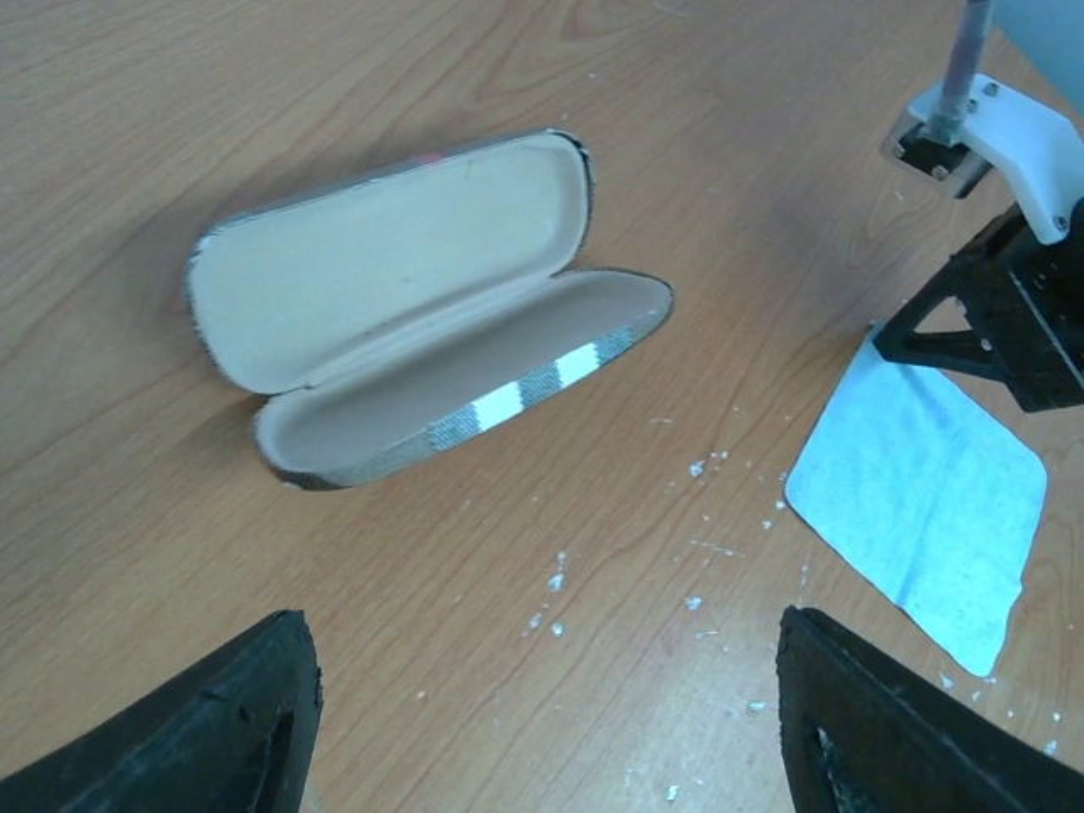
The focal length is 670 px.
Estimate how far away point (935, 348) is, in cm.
31.9
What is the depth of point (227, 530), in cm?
21.4
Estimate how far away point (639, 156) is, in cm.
33.2
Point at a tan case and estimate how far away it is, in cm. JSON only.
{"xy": [403, 305], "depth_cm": 25.3}
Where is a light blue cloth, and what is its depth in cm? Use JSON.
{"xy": [923, 492], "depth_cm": 32.8}
